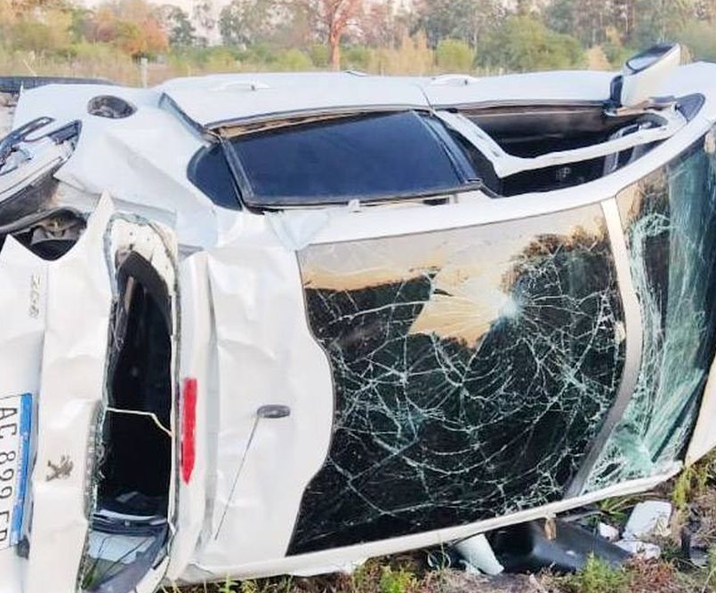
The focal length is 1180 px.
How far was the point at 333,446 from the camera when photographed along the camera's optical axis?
10.3 feet

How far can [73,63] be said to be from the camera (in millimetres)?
27899

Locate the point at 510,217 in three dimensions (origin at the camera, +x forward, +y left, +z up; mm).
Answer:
(3316, -422, 218)

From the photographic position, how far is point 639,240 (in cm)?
358

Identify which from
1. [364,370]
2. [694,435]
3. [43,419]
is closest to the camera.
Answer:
[43,419]

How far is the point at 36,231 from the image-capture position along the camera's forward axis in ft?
11.3

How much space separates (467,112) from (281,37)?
33.8m

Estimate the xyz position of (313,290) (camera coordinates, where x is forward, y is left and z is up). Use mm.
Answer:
(3069, 116, 15)

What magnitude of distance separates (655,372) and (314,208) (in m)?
1.26

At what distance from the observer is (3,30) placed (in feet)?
107

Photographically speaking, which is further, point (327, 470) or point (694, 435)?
point (694, 435)

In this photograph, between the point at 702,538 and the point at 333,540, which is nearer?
the point at 333,540

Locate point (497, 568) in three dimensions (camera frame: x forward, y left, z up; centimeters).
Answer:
(377, -45, -88)

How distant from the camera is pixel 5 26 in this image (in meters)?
33.0

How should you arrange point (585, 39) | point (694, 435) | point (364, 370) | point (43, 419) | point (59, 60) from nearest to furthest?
point (43, 419) → point (364, 370) → point (694, 435) → point (59, 60) → point (585, 39)

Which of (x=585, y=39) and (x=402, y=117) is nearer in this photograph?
(x=402, y=117)

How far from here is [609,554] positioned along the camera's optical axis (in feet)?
12.8

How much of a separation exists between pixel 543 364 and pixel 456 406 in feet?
1.00

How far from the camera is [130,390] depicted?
3403 mm

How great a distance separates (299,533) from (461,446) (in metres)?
0.53

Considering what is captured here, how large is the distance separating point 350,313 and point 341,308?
0.03 m

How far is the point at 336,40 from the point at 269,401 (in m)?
33.1

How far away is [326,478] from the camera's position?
3.15m
